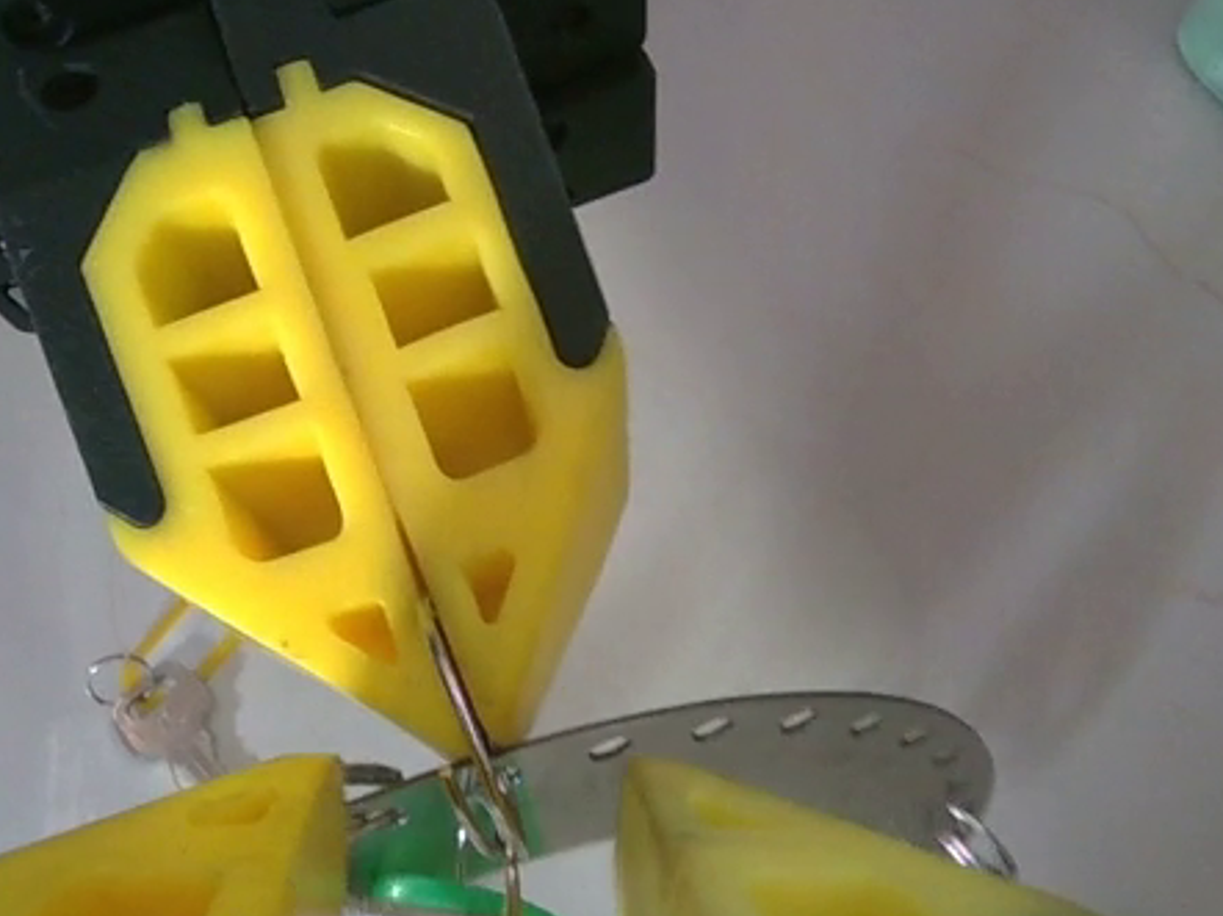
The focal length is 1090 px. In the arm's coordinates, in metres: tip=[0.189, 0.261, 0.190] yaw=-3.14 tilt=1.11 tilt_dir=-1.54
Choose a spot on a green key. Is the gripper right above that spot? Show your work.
Green key: pixel (435, 898)
Where the gripper would land: (488, 842)
Offset right in the image ≈ -0.005 m
Offset up in the image ≈ -0.004 m
Image right, in the arm's axes = (cos(yaw), sin(yaw)) = (cos(-3.14), sin(-3.14)) = (-1.000, -0.002)
Image up, in the arm's axes = (-sin(yaw), cos(yaw)) = (0.002, -1.000)
Move = offset right * image right + offset up * image up = -0.005 * (-1.000, -0.002) + (-0.004) * (0.002, -1.000) = (0.005, 0.004) m
Target = tip + move = (0.189, 0.261) + (0.005, 0.004) = (0.194, 0.265) m
Length of the move = sqrt(0.005^2 + 0.004^2) = 0.006 m
Lined up (within 0.02 m)? 0.006 < 0.02, so yes
